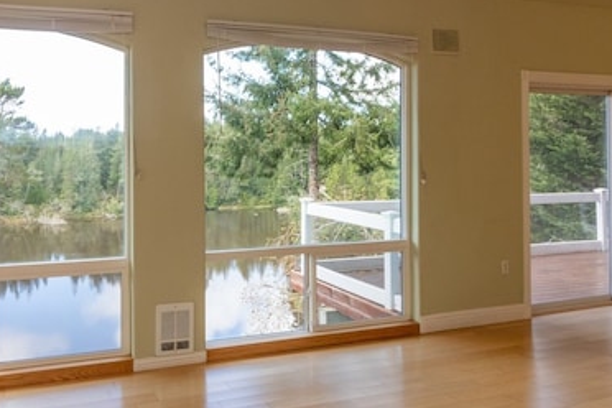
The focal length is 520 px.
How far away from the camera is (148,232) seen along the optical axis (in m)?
3.33

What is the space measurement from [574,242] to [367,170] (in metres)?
2.27

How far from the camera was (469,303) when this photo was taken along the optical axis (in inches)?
182

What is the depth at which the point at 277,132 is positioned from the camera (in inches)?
149

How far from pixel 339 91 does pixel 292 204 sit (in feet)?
3.08

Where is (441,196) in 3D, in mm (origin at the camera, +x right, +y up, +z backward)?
(1050, 75, -4409)

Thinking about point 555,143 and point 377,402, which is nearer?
point 377,402

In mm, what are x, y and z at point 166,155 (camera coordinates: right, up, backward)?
(-921, 321, -3344)

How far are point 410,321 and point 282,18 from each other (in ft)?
8.30

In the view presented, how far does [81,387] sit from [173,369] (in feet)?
1.94

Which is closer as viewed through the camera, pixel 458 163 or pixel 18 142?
pixel 18 142

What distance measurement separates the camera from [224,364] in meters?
3.55

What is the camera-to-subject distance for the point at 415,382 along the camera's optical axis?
3404mm

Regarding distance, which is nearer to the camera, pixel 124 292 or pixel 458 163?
pixel 124 292

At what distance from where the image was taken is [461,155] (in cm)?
448

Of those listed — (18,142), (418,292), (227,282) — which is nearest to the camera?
(18,142)

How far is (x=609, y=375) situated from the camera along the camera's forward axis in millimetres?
3633

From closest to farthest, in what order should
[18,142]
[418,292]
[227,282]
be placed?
[18,142] → [227,282] → [418,292]

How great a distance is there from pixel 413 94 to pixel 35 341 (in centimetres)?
325

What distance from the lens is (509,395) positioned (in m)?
3.27

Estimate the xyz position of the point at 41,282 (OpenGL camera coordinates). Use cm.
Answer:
(-166, -50, -313)

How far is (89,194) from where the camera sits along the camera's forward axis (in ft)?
10.6

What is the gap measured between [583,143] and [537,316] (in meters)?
1.61
